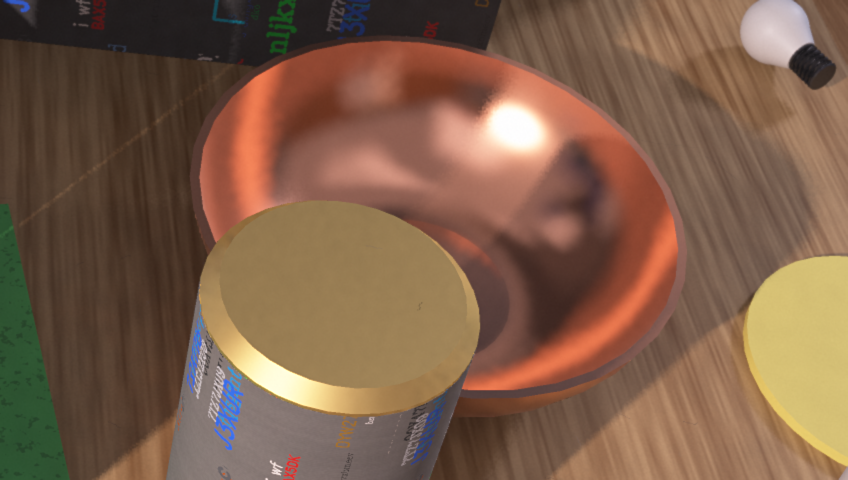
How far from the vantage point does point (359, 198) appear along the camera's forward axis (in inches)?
22.58

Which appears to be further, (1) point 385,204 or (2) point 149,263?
(1) point 385,204

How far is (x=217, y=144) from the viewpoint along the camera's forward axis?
1.735 feet

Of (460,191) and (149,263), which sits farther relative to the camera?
(460,191)

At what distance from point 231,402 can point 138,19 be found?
10.25 inches

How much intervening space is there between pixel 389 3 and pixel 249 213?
0.108m

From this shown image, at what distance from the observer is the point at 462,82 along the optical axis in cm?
58.1

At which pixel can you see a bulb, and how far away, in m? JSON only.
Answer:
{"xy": [785, 41], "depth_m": 0.668}

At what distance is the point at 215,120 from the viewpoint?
525mm

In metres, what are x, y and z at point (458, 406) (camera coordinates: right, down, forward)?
(0.010, 0.048, 0.472)

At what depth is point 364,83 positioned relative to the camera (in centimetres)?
57.5

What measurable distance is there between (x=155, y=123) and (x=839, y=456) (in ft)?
0.855

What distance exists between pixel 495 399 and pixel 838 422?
0.468ft

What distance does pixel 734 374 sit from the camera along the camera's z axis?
1.837ft

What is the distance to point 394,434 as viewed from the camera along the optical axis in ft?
1.219

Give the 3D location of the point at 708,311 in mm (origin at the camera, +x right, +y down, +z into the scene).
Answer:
(100, 25, 579)

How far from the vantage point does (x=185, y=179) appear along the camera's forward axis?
0.569 m
